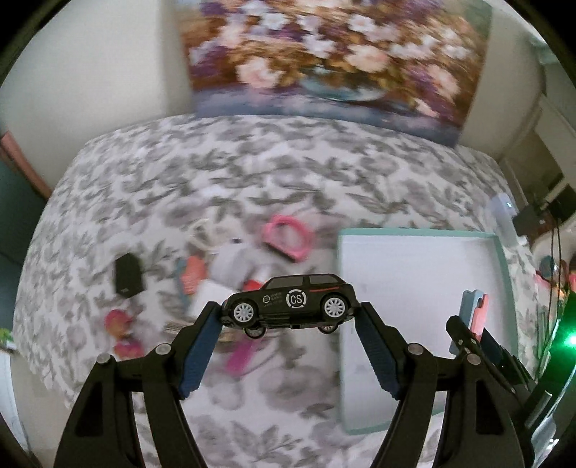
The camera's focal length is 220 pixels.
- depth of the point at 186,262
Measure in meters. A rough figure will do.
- Approximately 0.25 m.
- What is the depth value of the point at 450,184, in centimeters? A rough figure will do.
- 32 cm from the camera.
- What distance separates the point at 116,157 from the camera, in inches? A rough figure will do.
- Close to 15 in.
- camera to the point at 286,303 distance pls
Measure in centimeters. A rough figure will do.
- 10 cm, roughly.
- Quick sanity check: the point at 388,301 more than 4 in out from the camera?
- Yep
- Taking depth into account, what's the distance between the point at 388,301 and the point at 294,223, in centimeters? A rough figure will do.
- I'd say 15 cm.
